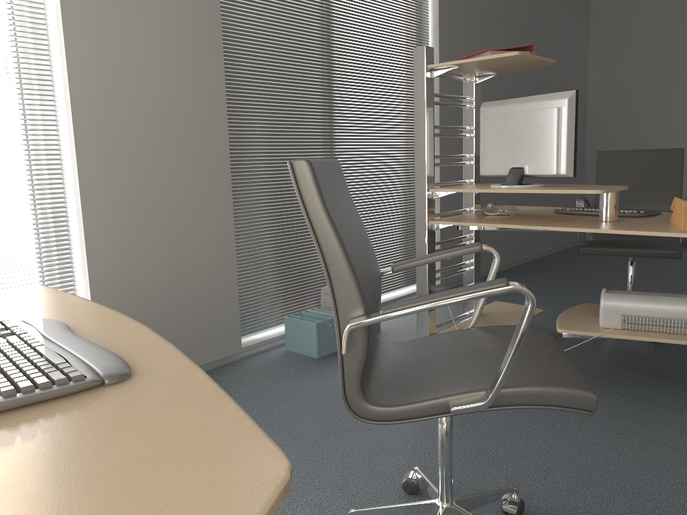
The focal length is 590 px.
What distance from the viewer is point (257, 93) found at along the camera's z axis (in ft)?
10.7

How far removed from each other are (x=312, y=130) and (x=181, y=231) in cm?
114

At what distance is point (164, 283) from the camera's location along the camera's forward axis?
9.33 ft

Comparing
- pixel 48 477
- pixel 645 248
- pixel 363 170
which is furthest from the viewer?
pixel 363 170

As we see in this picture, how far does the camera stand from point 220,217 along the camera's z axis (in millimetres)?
3059

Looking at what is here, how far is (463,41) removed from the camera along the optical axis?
15.3 feet

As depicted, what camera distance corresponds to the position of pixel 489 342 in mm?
1594

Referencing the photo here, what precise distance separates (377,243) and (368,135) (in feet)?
2.46

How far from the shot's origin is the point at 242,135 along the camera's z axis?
321cm

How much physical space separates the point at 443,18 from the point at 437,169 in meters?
1.12

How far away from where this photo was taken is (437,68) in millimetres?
2846

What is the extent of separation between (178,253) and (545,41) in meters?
4.51

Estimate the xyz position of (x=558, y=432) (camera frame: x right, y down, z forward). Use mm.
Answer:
(811, 661, 2243)

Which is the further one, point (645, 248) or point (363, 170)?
point (363, 170)

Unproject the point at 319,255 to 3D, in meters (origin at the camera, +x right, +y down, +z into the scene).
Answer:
(-0.05, -0.01, 1.29)

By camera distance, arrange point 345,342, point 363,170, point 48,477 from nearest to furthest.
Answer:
point 48,477 < point 345,342 < point 363,170

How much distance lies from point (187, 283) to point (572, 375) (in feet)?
6.74

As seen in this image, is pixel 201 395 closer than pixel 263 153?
Yes

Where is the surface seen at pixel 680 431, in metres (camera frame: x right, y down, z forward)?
(1.26, 0.65, 2.22)

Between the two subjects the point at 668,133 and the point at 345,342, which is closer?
the point at 345,342

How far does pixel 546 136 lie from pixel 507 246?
2.98 meters

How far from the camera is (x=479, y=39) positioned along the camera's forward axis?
4.85 metres

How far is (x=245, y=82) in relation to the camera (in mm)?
3192
